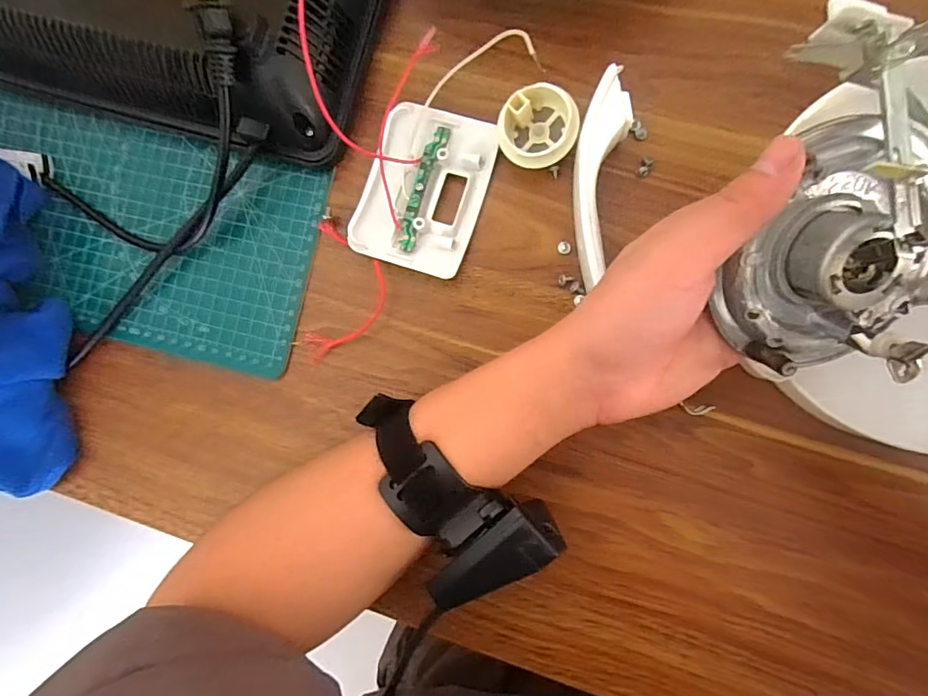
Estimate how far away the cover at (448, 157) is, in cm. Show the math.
Edges: (448, 112), (398, 266)
Real size ≈ 10.0 cm
Size in pixels = √((448 − 398)² + (266 − 112)²) = 162 px
Focal length ≈ 500 px
Distance = focal length × real size / size in pixels = 500 × 10.0 / 162 = 30.9 cm
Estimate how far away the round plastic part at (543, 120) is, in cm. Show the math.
Edges: (538, 82), (538, 169)
Real size ≈ 5.2 cm
Size in pixels = 169 − 82 = 87 px
Distance = focal length × real size / size in pixels = 500 × 5.2 / 87 = 29.9 cm
